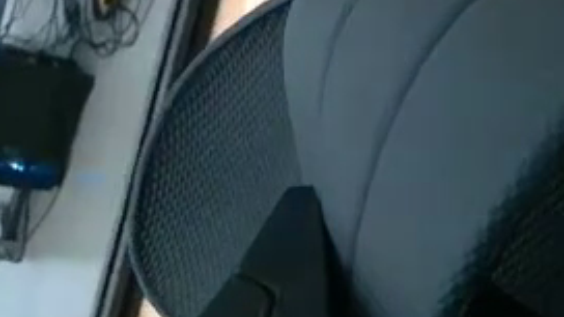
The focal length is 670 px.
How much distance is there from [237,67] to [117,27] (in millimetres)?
2256

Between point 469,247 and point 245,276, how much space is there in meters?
0.025

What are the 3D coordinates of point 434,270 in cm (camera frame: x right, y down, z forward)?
(1.5, 1.1, 6.7)

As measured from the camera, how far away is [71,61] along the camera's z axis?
2.458 m

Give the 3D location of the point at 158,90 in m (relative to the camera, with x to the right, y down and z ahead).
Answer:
(-0.070, -0.039, 0.379)

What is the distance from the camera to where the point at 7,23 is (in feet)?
8.414

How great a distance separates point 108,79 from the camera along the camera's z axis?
89.11 inches

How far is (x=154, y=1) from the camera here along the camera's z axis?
2101mm

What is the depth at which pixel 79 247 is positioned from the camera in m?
2.262

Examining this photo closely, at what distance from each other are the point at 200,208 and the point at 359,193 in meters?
0.053

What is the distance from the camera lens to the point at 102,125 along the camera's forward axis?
2.258 meters

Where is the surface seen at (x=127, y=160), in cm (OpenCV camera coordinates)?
(-48.3, 0.4, 210.2)

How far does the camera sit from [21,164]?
2.344 meters

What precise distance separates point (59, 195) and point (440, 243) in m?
2.502

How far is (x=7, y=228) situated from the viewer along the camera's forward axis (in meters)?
2.648

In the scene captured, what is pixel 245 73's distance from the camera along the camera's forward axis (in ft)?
0.423
